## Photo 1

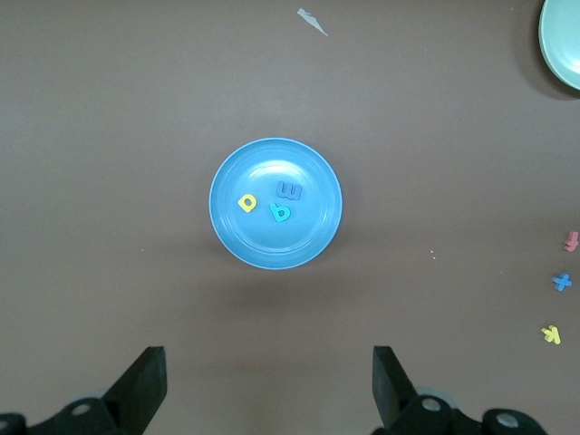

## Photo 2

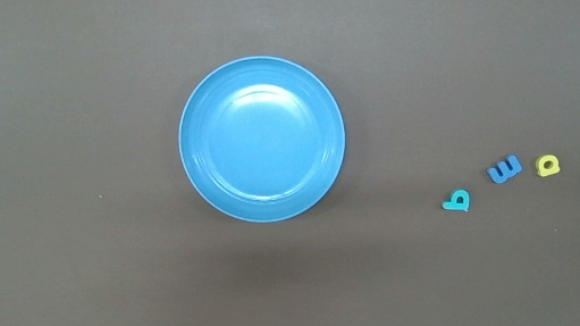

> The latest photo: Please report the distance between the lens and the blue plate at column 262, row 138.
54.0 centimetres
